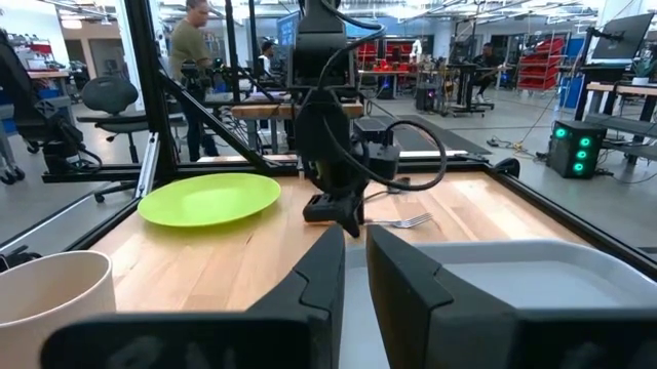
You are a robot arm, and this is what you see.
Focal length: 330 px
To be in line with the tan cup seen at (58, 288), the fingertips should slide twenty-two centimetres left.
In gripper coordinates, the offset from the fingertips to the tray seen at (541, 275) is twenty-four centimetres right, nineteen centimetres down and twenty-three centimetres forward.
To aim directly at the tan cup seen at (58, 288), the end effector must shift, in its own camera frame, down.
The tan cup seen at (58, 288) lies ahead of the gripper tips, along the gripper axis, by eleven centimetres.
